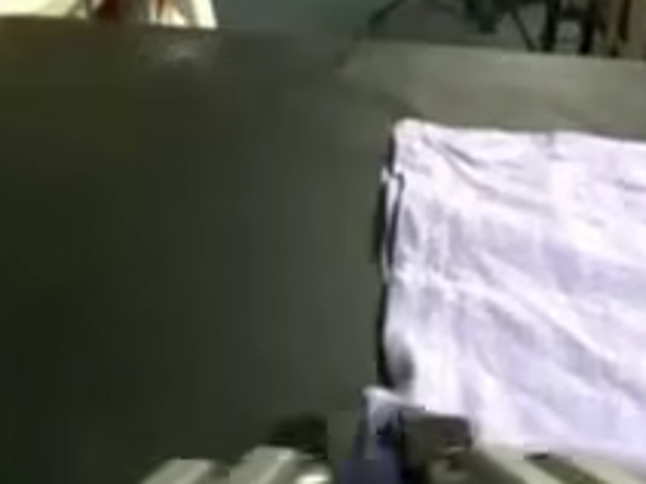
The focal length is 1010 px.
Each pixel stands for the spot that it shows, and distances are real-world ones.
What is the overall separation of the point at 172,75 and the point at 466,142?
0.16 meters

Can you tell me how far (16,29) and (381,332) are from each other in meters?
0.34

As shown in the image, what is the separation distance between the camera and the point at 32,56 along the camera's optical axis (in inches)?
21.16

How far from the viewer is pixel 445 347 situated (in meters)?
0.32

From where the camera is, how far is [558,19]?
337.6 centimetres

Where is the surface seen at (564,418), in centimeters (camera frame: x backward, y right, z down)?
(-29.1, 7.0, 5.0)

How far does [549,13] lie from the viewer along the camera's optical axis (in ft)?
10.66

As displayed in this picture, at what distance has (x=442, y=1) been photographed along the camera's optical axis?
3605mm

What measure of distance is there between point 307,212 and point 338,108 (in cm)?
11.4

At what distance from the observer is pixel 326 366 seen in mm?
313

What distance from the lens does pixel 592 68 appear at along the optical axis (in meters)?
0.57

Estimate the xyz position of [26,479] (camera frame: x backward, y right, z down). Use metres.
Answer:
(-0.263, -0.077, 0.061)

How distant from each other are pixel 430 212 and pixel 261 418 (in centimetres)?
13.7

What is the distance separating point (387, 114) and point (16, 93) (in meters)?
0.18

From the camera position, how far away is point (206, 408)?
29.2 cm

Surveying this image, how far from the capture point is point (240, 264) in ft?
1.19

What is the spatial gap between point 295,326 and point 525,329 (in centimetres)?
7.6

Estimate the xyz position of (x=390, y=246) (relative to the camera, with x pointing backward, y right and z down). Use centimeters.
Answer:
(-37.8, 2.5, 0.1)
